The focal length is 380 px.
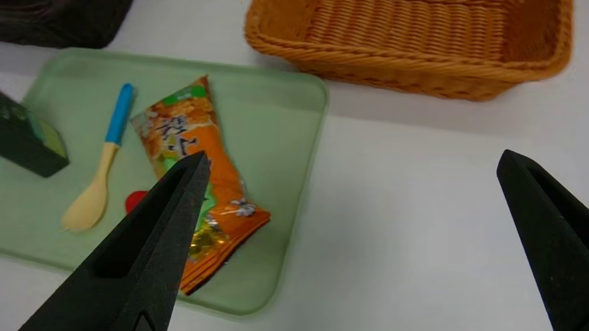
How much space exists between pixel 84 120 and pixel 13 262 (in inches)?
6.89

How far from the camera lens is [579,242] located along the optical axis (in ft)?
0.25

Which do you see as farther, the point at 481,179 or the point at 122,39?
the point at 122,39

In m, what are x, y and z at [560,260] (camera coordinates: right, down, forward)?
(0.060, 0.021, 0.080)

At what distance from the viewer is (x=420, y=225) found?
34.7cm

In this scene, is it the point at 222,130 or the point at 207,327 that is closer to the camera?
the point at 207,327

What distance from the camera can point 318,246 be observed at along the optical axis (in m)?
0.36

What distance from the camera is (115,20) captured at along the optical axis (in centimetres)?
53.0

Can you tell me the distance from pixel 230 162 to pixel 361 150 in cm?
13.5

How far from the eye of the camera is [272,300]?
33.9cm

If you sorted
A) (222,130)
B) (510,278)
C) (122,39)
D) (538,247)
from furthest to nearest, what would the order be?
(122,39), (222,130), (510,278), (538,247)

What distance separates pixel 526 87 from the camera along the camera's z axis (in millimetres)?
389

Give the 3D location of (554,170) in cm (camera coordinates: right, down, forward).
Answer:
(25.0, 0.5, 34.5)

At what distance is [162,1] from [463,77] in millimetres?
427

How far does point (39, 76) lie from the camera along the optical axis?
0.51 meters

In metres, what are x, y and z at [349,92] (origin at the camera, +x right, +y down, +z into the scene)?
(0.062, -0.082, 0.427)

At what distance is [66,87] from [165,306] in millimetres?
513

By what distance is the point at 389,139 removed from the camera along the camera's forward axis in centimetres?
39.2

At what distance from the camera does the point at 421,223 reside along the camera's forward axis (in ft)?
1.14

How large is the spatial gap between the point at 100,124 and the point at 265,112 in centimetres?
20.3

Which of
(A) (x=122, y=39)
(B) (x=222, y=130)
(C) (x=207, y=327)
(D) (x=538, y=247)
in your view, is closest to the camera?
(D) (x=538, y=247)

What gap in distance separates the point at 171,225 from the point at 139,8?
21.81 inches

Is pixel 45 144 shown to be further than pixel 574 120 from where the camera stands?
Yes
